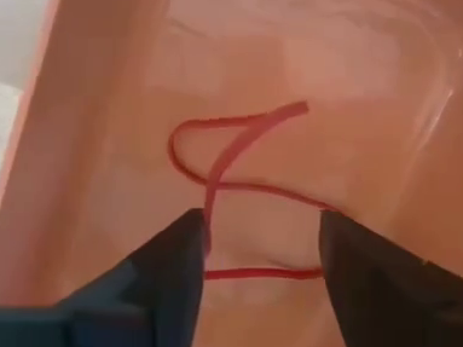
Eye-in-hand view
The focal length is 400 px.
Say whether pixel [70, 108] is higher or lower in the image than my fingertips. higher
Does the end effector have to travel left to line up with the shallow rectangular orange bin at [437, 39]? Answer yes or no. no
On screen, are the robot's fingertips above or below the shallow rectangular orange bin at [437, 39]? below
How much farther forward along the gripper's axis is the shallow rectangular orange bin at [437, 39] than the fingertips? 1.7 inches
